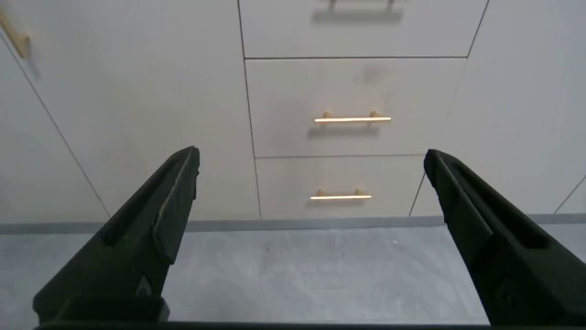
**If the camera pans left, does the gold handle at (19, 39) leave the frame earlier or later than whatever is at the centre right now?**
Later

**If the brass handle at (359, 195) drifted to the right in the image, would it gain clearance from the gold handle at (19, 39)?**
Yes

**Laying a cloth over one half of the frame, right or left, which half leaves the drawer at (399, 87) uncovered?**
Left

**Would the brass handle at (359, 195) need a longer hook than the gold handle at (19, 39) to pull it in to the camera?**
Yes

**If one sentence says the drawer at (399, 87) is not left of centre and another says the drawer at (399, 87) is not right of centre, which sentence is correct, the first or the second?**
The first

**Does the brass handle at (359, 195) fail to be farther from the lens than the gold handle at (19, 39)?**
No

